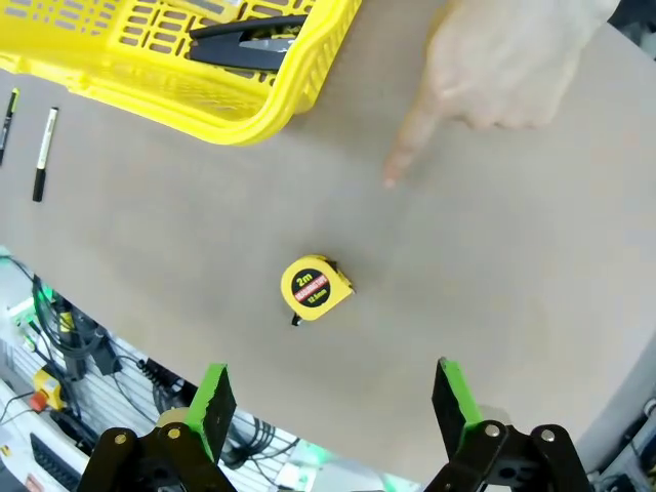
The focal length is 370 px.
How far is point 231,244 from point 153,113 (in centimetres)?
22.6

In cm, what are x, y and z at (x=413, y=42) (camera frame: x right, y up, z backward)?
(8.0, 20.1, -30.4)

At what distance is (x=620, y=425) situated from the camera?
4.131 feet

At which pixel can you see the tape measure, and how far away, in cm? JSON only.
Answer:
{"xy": [316, 288], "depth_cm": 35.5}

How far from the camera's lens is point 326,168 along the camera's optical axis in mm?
347

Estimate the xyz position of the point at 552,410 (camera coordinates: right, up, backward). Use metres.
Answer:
(0.273, -0.186, -0.368)

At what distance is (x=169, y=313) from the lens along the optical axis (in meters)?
0.418

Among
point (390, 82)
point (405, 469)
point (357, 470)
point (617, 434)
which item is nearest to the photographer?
point (390, 82)

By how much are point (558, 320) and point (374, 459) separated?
0.278 meters

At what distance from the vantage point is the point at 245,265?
38.6cm

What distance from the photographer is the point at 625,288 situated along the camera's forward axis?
0.320 meters

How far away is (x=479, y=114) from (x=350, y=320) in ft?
0.794

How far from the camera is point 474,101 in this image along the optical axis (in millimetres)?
202

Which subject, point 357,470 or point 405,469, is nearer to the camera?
point 405,469

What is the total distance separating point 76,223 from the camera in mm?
415

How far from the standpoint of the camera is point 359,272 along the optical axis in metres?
0.367

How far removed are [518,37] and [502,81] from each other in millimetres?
30
